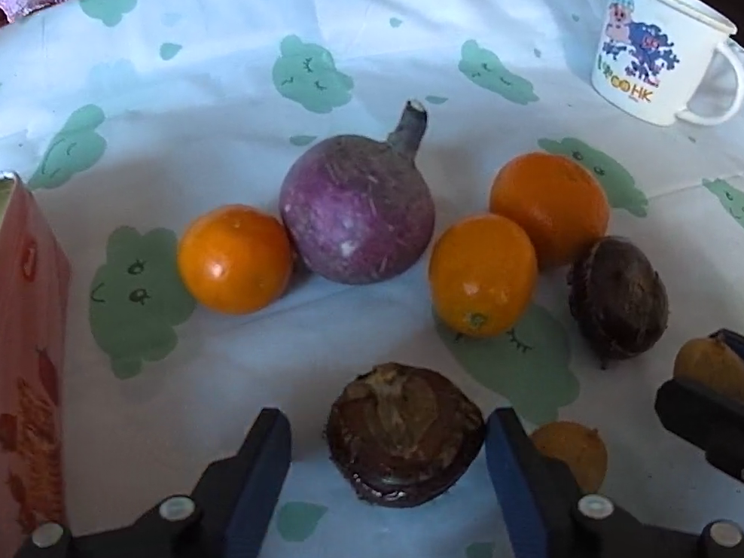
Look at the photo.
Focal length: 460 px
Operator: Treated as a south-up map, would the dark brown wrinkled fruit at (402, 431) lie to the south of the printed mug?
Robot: no
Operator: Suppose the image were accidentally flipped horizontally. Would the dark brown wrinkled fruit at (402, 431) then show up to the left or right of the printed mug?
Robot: right
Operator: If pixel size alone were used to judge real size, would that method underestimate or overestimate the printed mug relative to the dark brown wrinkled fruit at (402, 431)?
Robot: underestimate
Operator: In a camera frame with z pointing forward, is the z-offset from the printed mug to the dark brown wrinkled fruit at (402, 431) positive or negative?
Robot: negative
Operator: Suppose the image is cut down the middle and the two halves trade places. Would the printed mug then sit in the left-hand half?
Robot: yes
